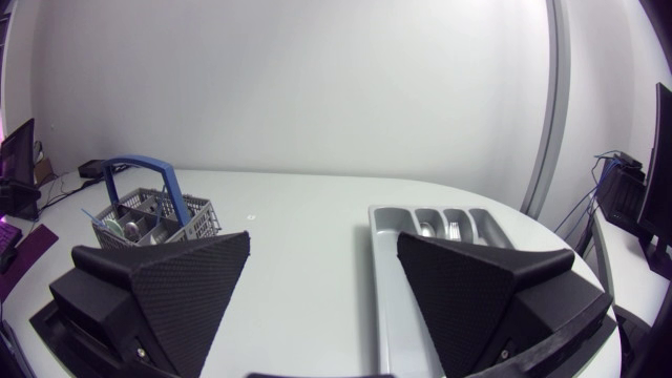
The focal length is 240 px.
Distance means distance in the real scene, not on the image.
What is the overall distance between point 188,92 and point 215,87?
4.75 inches

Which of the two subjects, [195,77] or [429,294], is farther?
[195,77]

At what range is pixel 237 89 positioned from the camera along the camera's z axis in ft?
2.274

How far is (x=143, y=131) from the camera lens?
30.69 inches

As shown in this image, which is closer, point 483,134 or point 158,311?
point 158,311

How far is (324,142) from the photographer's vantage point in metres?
0.741

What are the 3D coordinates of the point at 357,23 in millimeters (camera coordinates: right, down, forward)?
(90, -443, 584)

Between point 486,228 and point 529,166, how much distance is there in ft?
1.771

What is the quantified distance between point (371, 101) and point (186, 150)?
0.688 meters

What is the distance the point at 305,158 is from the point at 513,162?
0.777 meters

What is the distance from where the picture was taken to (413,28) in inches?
22.51

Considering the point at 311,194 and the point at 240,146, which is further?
the point at 240,146

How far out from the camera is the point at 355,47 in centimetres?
61.6

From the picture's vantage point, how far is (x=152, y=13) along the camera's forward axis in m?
0.569

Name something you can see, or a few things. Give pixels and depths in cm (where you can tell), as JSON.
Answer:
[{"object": "organizer", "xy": [383, 267]}, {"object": "basket", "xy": [147, 216], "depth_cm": 31.0}]

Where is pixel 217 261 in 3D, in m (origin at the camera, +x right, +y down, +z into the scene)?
(-0.037, 0.029, 0.072)

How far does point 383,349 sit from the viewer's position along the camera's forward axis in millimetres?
212

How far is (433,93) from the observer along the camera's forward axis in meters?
0.646
